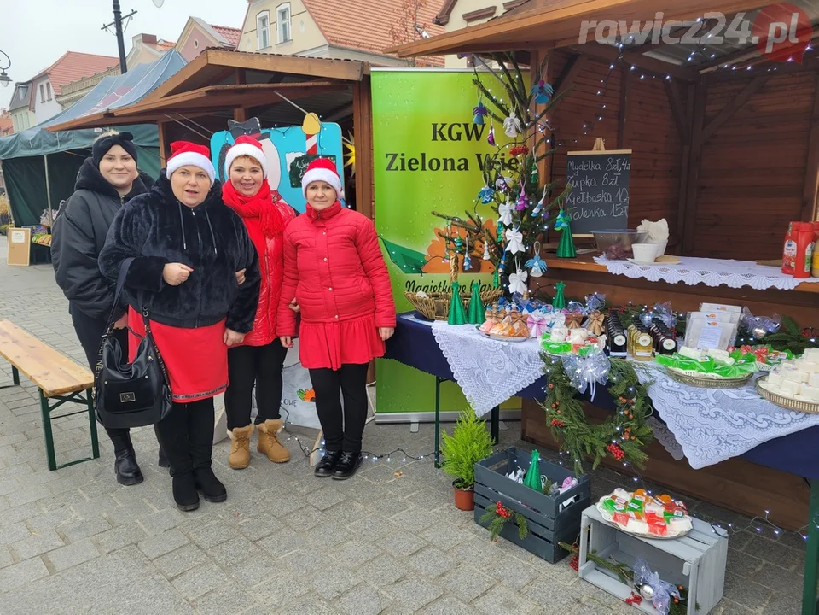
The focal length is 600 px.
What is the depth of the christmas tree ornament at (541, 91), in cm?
320.9
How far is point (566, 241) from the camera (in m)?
3.39
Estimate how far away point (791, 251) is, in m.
2.66
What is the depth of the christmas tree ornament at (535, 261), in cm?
326.0
